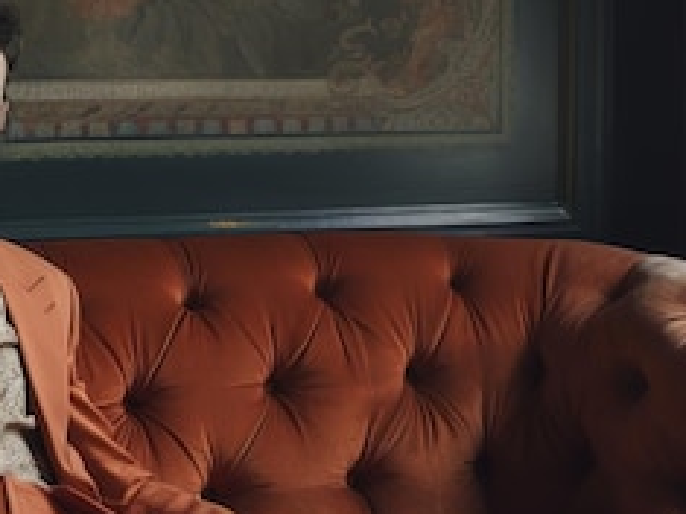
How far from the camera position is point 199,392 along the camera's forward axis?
2.22m

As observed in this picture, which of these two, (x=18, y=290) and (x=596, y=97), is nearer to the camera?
(x=18, y=290)

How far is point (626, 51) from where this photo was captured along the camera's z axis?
113 inches

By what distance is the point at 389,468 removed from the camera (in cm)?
230

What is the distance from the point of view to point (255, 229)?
100 inches

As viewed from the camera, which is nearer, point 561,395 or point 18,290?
point 18,290

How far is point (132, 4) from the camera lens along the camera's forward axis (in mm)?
2441

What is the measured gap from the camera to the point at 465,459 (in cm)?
234

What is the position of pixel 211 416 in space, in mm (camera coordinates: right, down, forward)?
(-169, 205, 2219)

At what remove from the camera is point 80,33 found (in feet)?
7.90

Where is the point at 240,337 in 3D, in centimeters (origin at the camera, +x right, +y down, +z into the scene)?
(-13, 11, 227)

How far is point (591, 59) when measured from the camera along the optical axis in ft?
9.26

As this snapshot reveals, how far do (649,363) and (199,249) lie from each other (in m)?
0.60

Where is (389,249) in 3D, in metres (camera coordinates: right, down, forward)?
(0.06, -0.01, 2.43)

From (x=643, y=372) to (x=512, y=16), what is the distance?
74 cm

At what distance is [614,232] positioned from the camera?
291 centimetres

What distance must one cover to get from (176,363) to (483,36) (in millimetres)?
815

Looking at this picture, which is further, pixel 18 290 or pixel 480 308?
pixel 480 308

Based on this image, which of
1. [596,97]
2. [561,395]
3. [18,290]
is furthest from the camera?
[596,97]

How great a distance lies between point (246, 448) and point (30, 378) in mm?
407

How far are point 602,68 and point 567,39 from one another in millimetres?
84

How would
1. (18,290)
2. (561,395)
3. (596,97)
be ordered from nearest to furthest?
(18,290)
(561,395)
(596,97)

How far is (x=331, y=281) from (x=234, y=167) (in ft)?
0.86
